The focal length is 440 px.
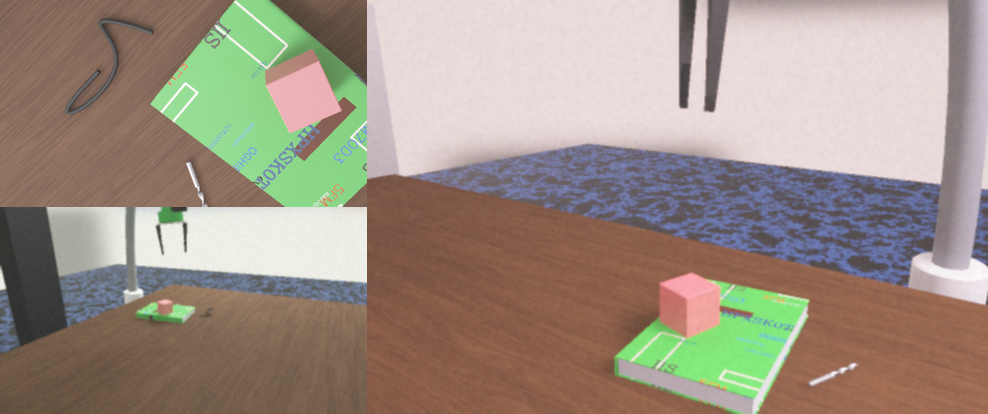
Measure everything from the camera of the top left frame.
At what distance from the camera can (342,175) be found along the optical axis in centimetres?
37.2

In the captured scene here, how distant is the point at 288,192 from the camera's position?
0.385 m

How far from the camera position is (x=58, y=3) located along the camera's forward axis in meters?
0.383

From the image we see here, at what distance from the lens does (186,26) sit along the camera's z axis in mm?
371

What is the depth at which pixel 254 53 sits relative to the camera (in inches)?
13.79

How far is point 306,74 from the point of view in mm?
306

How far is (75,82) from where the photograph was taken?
0.404 meters

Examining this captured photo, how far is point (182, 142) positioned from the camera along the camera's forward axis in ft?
1.335

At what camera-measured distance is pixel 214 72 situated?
361mm
